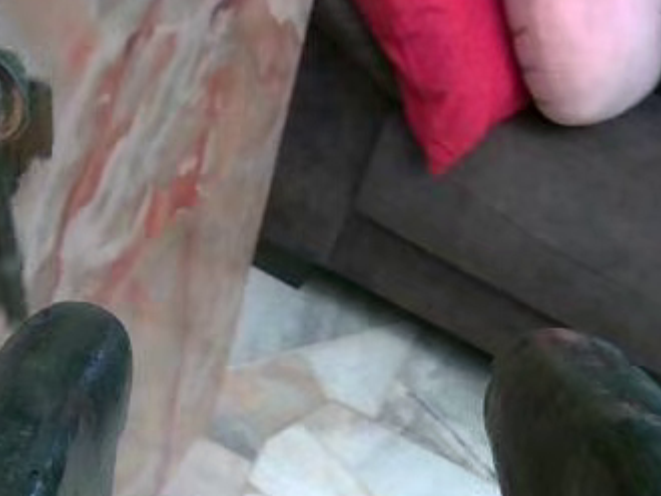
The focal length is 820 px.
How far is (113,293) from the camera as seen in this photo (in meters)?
0.444

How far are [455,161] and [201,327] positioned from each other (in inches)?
21.22

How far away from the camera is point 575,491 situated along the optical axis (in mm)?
79

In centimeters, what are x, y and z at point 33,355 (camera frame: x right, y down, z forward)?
(-3.2, 1.1, 8.3)

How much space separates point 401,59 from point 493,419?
99.4 cm

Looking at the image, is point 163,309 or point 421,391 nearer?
point 163,309

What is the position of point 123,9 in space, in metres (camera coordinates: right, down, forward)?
(-0.087, -0.099, 0.340)

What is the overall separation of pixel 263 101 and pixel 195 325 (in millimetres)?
179

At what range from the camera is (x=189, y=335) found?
622 millimetres

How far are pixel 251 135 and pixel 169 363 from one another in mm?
178

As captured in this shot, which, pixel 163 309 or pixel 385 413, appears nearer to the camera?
pixel 163 309

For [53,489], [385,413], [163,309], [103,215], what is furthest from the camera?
[385,413]

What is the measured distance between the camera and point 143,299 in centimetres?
49.4

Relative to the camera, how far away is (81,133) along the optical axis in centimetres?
34.5

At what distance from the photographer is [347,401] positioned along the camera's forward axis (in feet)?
3.992

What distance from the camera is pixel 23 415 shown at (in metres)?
0.069

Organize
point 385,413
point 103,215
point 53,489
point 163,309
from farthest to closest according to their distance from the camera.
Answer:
point 385,413 > point 163,309 > point 103,215 > point 53,489

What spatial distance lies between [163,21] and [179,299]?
0.756 ft

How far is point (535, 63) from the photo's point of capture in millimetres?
1096

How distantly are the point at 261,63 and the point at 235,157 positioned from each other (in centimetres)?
6.5

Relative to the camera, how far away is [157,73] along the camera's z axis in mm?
395

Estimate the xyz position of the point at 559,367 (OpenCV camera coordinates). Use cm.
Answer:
(2.5, 1.3, 9.1)
